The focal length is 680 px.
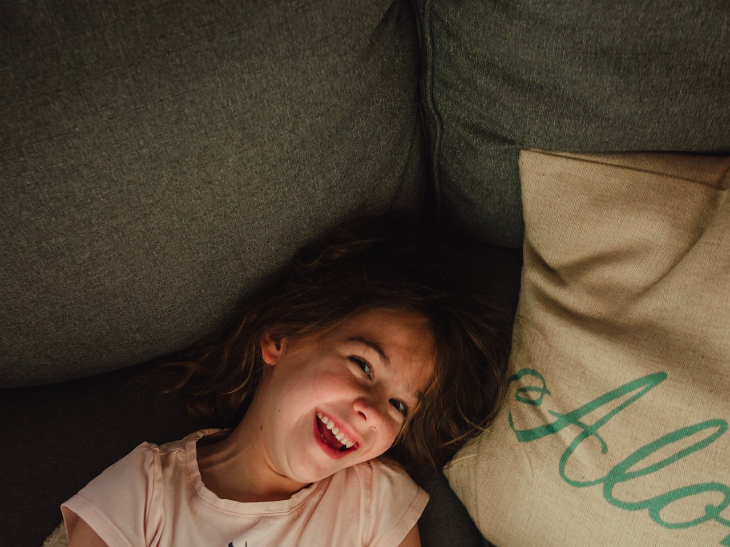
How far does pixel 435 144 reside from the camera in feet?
3.14

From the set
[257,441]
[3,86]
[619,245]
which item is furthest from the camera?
[257,441]

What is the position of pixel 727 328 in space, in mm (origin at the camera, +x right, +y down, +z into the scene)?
(380, 58, 704)

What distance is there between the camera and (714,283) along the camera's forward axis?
720 millimetres

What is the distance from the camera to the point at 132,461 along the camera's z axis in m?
0.89

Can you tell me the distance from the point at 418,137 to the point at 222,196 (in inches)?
11.9

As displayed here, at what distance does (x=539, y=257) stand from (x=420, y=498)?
38cm

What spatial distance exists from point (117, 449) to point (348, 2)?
665mm

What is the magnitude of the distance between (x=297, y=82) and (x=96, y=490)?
56cm

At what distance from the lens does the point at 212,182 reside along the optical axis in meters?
0.78

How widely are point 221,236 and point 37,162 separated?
216 millimetres

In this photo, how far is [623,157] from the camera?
828mm

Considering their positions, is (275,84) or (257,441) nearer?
(275,84)

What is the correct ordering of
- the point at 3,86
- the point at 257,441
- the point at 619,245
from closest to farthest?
the point at 3,86 → the point at 619,245 → the point at 257,441

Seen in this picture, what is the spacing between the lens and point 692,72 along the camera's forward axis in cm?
78

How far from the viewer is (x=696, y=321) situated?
723 millimetres

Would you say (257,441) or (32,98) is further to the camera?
(257,441)

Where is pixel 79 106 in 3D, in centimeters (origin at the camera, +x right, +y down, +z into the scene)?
(-29, -17, 69)

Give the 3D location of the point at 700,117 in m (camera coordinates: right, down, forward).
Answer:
(0.40, -0.18, 0.80)

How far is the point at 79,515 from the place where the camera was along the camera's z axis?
827 mm

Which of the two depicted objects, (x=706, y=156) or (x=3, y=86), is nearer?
(x=3, y=86)

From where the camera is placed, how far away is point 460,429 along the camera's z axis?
1011 millimetres

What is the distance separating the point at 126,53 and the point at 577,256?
56 centimetres
